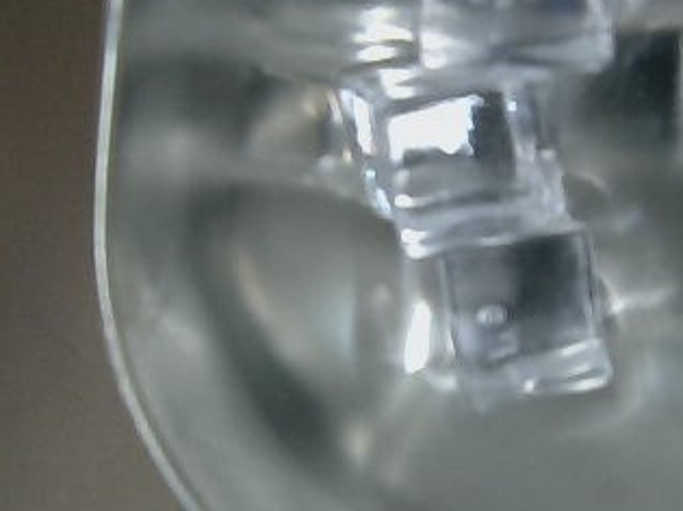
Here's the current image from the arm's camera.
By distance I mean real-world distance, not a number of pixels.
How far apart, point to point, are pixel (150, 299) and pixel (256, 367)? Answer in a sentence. The straight-line distance between pixel (150, 299) and pixel (256, 367) is 1.4 centimetres.
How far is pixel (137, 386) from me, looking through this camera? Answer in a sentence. Pixel (137, 386) appears at a camera distance of 10.9 centimetres.
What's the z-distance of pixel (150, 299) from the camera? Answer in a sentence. Pixel (150, 299) is at a depth of 11.3 centimetres.
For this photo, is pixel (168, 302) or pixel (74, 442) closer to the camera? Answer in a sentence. Of pixel (168, 302) and pixel (74, 442), the lower depth value goes to pixel (168, 302).
